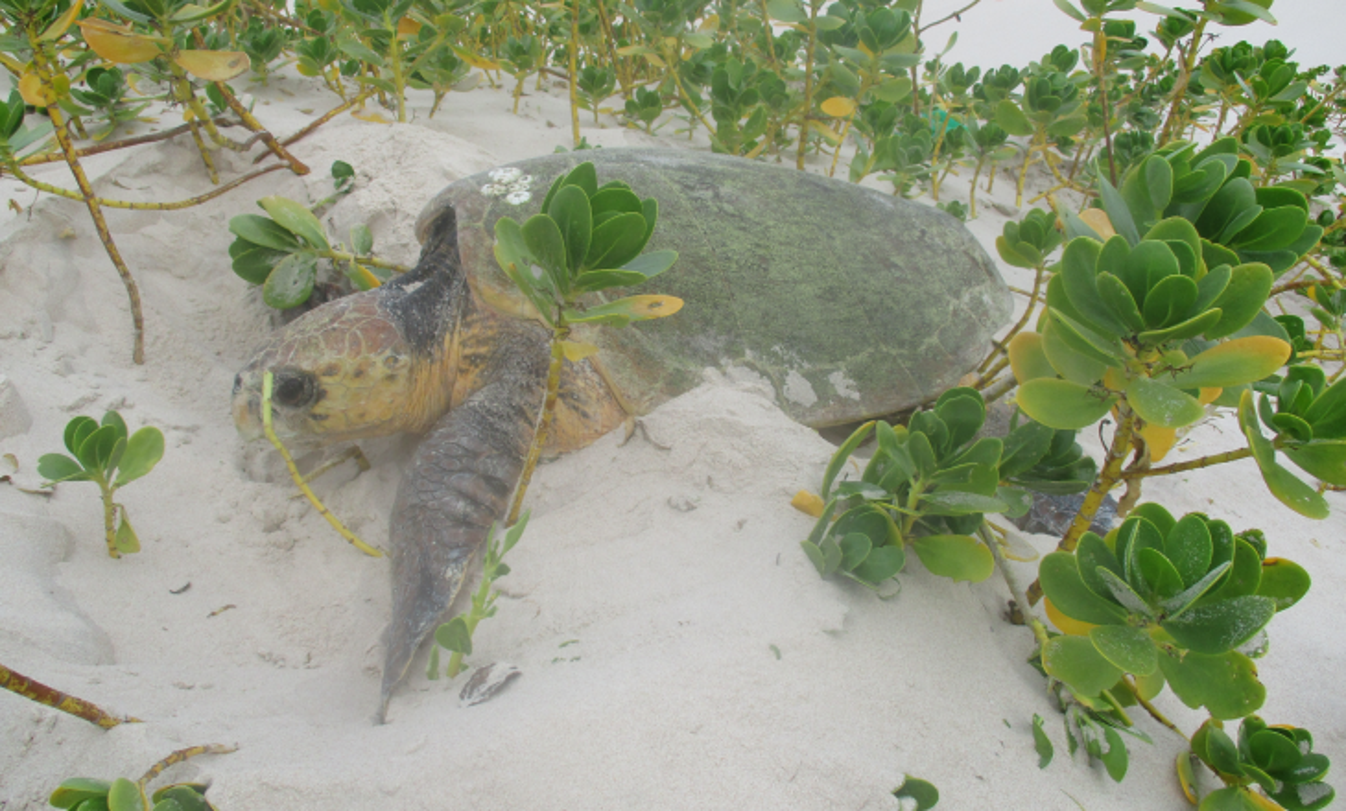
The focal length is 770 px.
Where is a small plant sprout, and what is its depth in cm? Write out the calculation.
Location: (579, 268)
Edge pixels: (517, 518), (590, 164)
Span in the image = sqrt((590 - 517)^2 + (518 - 164)^2) = 361 px
Physical span ≈ 38.1 cm
Distance from the camera = focal length * physical span / span in the image = 770 * 38.1 / 361 = 81.3 cm
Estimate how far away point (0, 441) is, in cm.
106.9
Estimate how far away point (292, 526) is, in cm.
121.3
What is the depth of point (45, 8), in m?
1.162
